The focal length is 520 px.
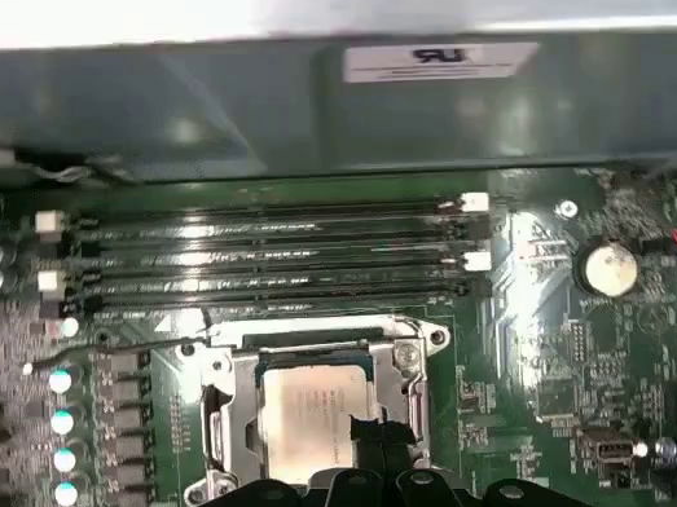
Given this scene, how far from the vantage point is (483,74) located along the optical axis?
9.1 centimetres

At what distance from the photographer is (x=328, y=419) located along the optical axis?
0.19 meters

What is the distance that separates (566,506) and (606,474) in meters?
0.12

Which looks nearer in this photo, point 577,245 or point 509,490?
point 509,490

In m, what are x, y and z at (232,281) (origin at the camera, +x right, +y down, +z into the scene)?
(-0.040, 0.010, 0.194)

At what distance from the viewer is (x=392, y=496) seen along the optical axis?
113mm

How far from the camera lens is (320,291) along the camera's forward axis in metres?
0.19

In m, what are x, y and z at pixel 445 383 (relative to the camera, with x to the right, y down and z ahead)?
(0.041, 0.050, 0.196)

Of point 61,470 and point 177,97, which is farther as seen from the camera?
point 61,470

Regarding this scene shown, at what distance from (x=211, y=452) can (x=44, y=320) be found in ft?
0.27

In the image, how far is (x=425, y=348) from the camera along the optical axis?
191mm

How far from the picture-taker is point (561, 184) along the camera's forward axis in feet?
0.64

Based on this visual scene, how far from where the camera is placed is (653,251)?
19.6 cm

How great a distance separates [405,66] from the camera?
3.37 inches

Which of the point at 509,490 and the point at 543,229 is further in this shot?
the point at 543,229

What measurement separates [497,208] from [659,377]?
9.2 cm

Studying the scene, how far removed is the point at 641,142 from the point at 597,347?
0.261ft
